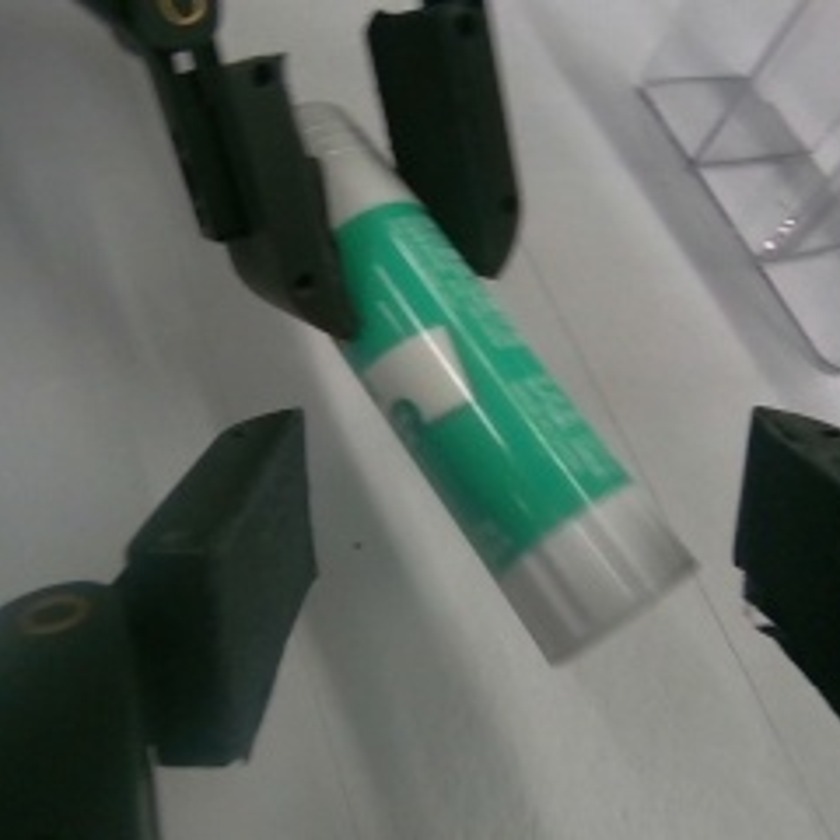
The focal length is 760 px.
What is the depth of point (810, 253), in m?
0.228
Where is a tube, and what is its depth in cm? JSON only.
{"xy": [579, 551], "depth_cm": 9.8}
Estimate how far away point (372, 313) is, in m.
0.112
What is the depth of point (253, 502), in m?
0.076
